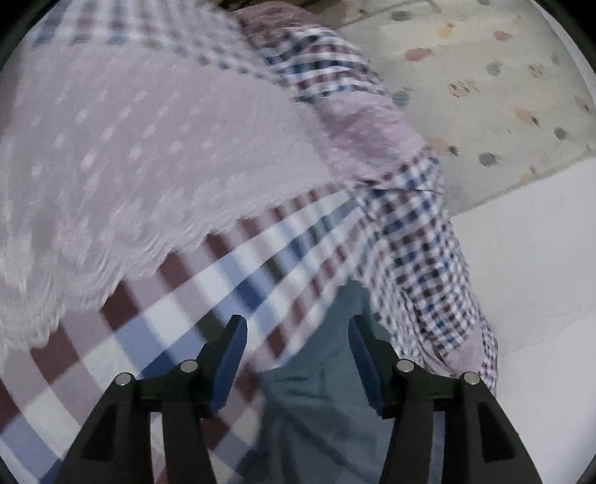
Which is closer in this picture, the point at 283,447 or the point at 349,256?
the point at 283,447

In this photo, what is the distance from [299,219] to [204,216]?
14.2 cm

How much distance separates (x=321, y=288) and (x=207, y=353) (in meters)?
0.216

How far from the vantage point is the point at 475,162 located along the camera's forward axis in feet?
2.590

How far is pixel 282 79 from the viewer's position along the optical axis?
0.446m

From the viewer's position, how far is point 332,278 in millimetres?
315

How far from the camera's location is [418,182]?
51.4 cm

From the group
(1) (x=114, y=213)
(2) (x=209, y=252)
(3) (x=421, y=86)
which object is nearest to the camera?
(1) (x=114, y=213)

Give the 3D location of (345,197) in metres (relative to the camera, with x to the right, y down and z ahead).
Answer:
(0.101, -0.096, 0.488)

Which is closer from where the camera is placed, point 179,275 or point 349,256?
point 179,275

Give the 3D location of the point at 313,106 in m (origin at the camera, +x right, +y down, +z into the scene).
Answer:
(0.036, -0.322, 0.483)

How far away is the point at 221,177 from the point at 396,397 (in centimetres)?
21.9

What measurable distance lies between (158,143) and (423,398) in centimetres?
23.2

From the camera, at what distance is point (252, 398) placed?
5.76 inches

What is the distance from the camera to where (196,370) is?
0.220 feet

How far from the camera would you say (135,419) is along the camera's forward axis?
1.71 inches

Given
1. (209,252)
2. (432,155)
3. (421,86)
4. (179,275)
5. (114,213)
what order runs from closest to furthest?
(114,213), (179,275), (209,252), (432,155), (421,86)

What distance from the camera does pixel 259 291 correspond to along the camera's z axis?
7.89 inches

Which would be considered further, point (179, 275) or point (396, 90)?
point (396, 90)

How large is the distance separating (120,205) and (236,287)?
0.110 meters

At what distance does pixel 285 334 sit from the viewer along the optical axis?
20.6 centimetres

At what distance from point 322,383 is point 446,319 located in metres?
0.636

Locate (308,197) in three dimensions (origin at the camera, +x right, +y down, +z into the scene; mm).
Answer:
(16, -67, 341)
